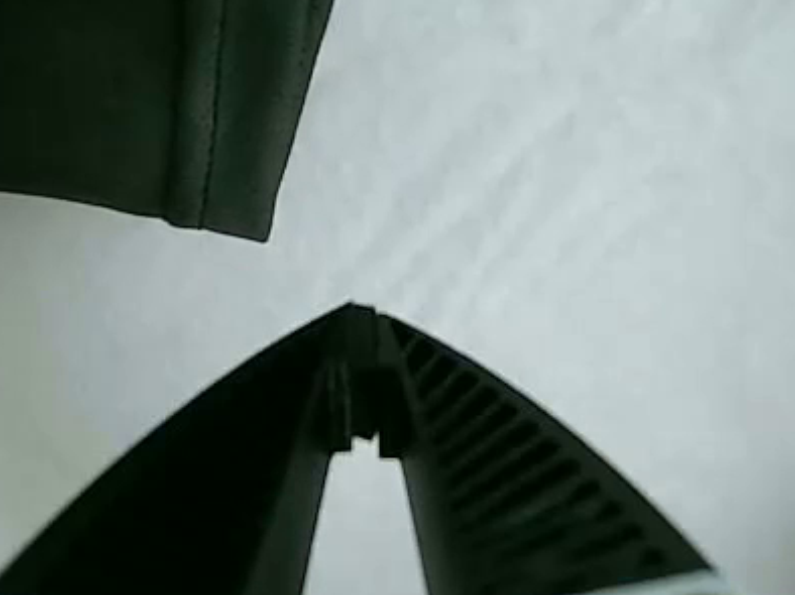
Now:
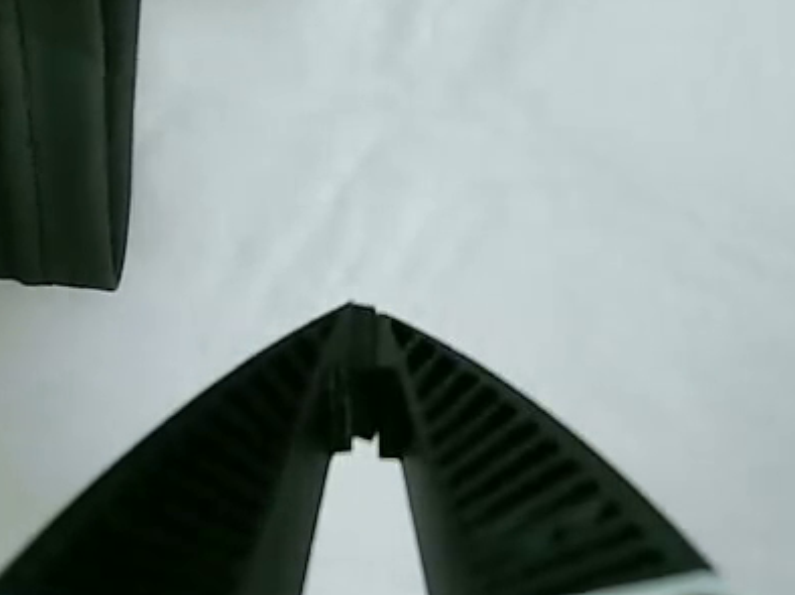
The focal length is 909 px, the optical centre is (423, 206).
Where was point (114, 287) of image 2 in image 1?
[265, 239]
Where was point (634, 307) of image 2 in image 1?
[787, 315]
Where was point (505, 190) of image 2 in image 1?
[688, 182]
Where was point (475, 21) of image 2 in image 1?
[704, 1]
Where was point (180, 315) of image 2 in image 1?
[317, 272]
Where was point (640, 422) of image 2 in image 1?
[761, 427]
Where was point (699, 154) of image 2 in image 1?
out of view
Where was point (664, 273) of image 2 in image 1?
out of view
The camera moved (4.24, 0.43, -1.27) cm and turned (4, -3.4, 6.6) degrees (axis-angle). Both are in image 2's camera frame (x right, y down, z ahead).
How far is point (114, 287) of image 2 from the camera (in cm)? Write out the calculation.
Match in image 1: (265, 239)
Lens distortion: small
Corrected for the turn = (265, 239) rotated by (-4, 3.4, -6.6) degrees = (328, 317)
Shift in x = 328 − 114 = 214 px
Pixels from centre = 328 − 423 = -95 px
Depth = (focal length × move right − pixels from centre × move ahead) / shift = (909 × 4.24 − (-95) × (-1.27)) / 214 = (3854.16 − 120.65) / 214 = 3733.51 / 214 = 17.4 cm
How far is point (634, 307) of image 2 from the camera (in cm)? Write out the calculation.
Match in image 1: (787, 315)
Lens distortion: small
Corrected for the turn = (787, 315) rotated by (-4, 3.4, -6.6) degrees = (869, 336)
Shift in x = 869 − 634 = 235 px
Pixels from centre = 869 − 423 = 446 px
Depth = (focal length × move right − pixels from centre × move ahead) / shift = (909 × 4.24 − 446 × (-1.27)) / 235 = (3854.16 − (-566.42)) / 235 = 4420.58 / 235 = 18.8 cm
